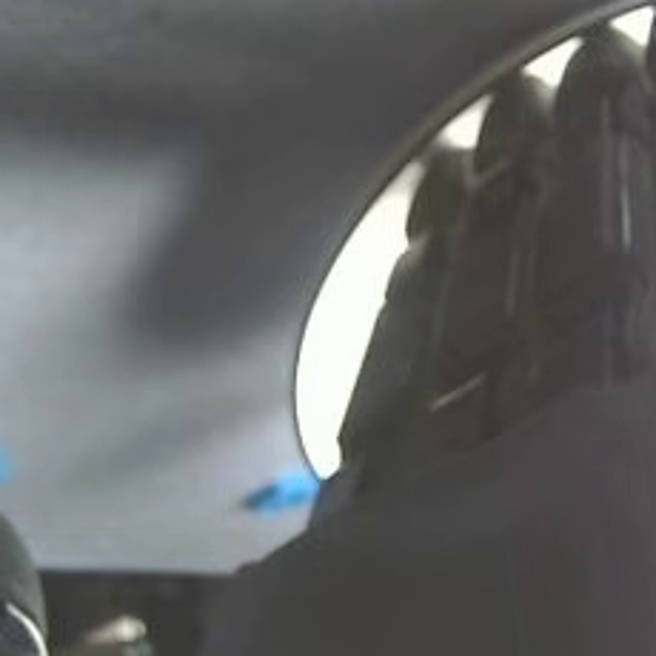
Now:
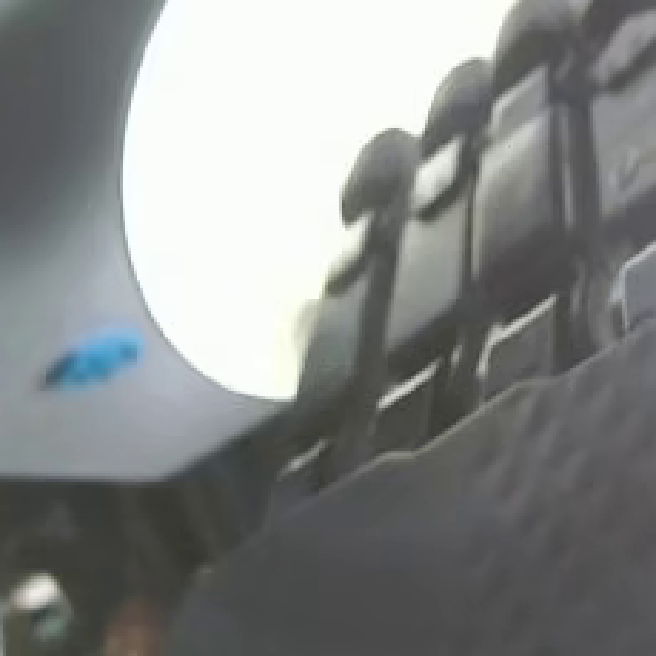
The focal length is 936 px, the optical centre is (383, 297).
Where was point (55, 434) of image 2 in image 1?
[233, 539]
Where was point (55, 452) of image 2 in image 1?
[226, 551]
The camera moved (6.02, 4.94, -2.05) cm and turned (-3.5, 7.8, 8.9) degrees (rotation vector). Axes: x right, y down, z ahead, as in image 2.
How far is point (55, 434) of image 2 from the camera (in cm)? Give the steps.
Same point in image 1: (233, 539)
Lens distortion: small
With the camera's turn undone = (233, 539) rotated by (3.5, -7.8, -8.9) degrees = (138, 515)
Shift in x = 138 - 55 = 83 px
Pixels from centre = 138 - 383 = -245 px
Depth = (focal length · move right - pixels from centre · move ahead) / shift = (936 · 6.02 - (-245) · (-2.05)) / 83 = (5634.72 - 502.25) / 83 = 5132.47 / 83 = 61.8 cm
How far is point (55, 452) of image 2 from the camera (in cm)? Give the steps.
Same point in image 1: (226, 551)
Lens distortion: small
With the camera's turn undone = (226, 551) rotated by (3.5, -7.8, -8.9) degrees = (133, 529)
Shift in x = 133 - 55 = 78 px
Pixels from centre = 133 - 383 = -250 px
Depth = (focal length · move right - pixels from centre · move ahead) / shift = (936 · 6.02 - (-250) · (-2.05)) / 78 = (5634.72 - 512.5) / 78 = 5122.22 / 78 = 65.7 cm
